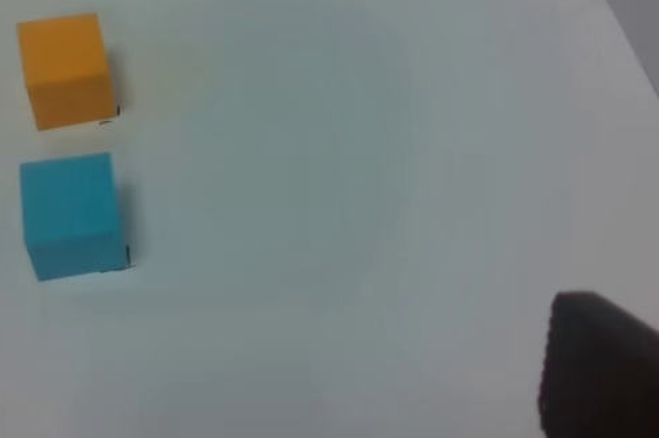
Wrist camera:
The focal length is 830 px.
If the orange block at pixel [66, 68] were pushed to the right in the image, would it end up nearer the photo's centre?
Yes
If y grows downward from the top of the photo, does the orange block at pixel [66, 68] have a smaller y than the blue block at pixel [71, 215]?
Yes
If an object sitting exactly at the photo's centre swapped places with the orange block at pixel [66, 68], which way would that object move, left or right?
Left
